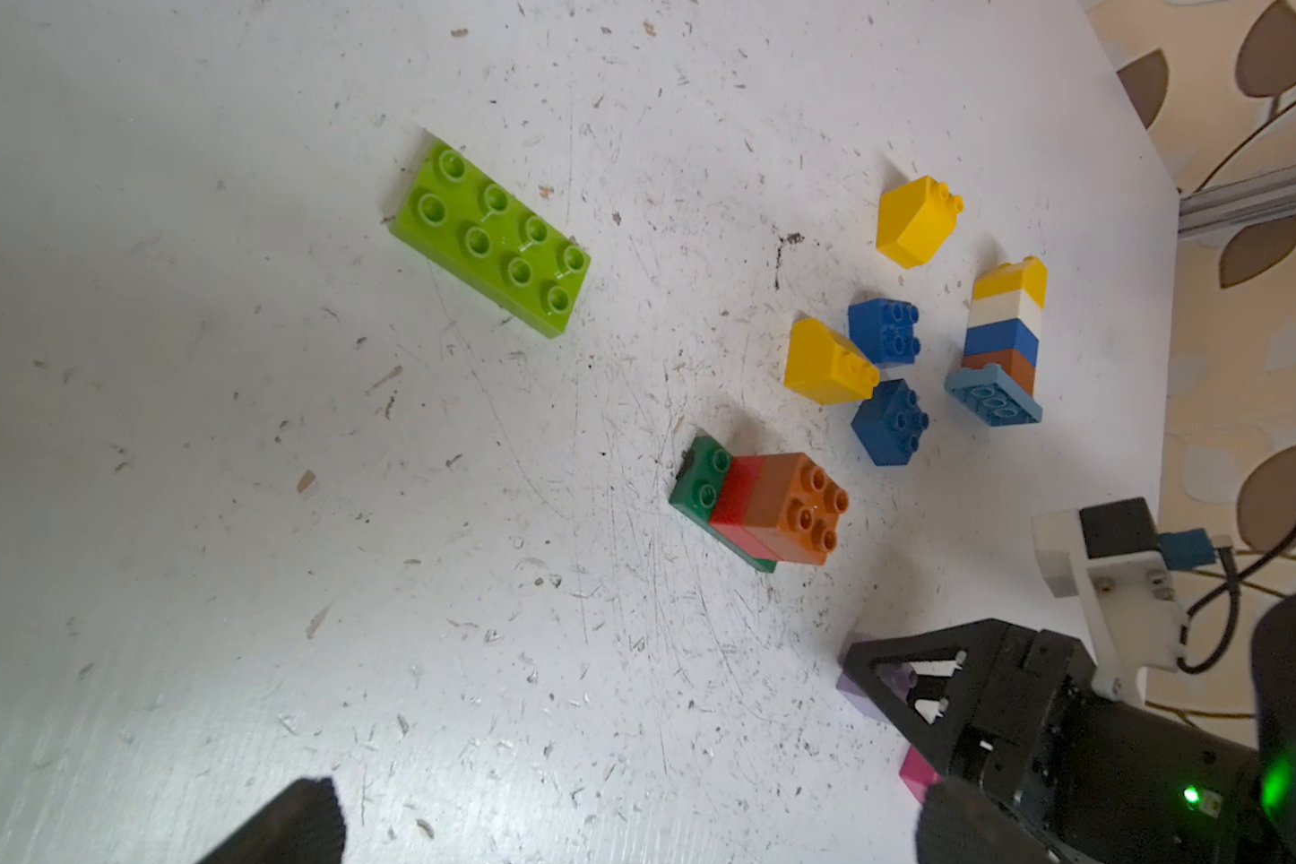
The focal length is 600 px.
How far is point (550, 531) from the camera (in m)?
0.222
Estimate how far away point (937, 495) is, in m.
0.375
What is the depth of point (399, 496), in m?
0.191
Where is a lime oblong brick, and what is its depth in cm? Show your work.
Pixel: (462, 220)
Edges: (468, 284), (522, 202)
Size in the image = √((522 − 468)² + (284 − 202)²) = 98 px
True size ≈ 3.4 cm
Distance = focal length × true size / size in the image = 600 × 3.4 / 98 = 20.8 cm
